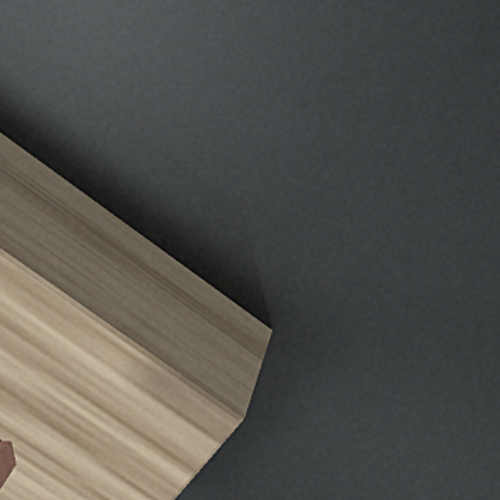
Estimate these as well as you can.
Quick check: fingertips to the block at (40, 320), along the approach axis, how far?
3.0 centimeters
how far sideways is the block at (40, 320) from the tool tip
4.6 centimeters to the left
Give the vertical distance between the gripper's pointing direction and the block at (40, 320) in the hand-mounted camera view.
0.6 centimeters up
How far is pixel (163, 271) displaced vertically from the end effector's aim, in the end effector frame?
0.4 centimeters up
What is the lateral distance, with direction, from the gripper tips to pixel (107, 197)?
4.4 centimeters to the left
